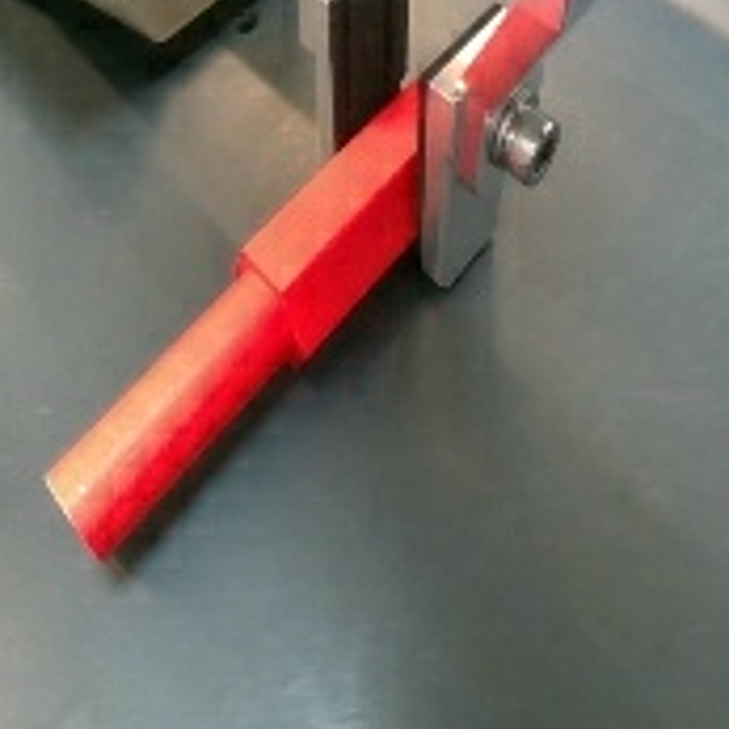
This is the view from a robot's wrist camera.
Q1. What's the camera's distance to pixel column 558, row 558? In m, please.
A1. roughly 0.119 m

Q2. From where the camera stands, is pixel column 419, row 554 or pixel column 322, row 77 closer?
A2. pixel column 419, row 554

Q3. What is the distance between pixel column 372, row 415 and pixel column 558, row 558, measured point to point? In m, please.
A3. roughly 0.040 m

Q4. What's the depth to pixel column 663, row 406? In m, please.
A4. roughly 0.130 m

Q5. How far is pixel column 436, row 554 from me, looking through this camera? In m, please.
A5. roughly 0.120 m

Q6. Let me know the depth of pixel column 372, row 415. In m, please.
A6. roughly 0.132 m

